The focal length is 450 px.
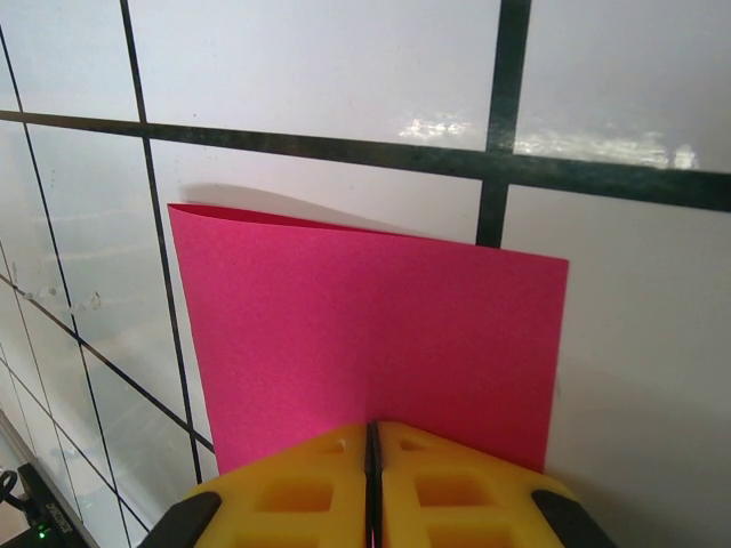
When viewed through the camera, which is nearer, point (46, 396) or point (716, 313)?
point (716, 313)

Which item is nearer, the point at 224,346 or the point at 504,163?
the point at 504,163

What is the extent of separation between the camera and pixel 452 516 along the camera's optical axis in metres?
0.06

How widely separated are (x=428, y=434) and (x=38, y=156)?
19.0cm

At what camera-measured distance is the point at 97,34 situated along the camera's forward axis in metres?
0.12

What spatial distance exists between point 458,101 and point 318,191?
32mm

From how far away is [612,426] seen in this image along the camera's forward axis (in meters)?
0.06

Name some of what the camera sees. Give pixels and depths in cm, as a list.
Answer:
- paper (366,320): 8.4 cm

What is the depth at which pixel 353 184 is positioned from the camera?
0.259 feet

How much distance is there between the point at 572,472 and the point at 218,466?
11.5 cm

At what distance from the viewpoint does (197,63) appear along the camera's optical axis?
9.7 centimetres

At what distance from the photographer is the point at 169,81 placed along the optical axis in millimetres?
106

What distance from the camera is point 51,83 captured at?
150 mm

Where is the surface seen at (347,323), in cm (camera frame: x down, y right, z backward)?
(0.9, -0.3, -8.8)

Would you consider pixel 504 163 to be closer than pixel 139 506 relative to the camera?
Yes

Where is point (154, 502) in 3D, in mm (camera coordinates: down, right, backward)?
(106, -100, -211)

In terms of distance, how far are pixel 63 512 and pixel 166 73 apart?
1.450 ft

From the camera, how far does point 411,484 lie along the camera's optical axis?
0.07 metres
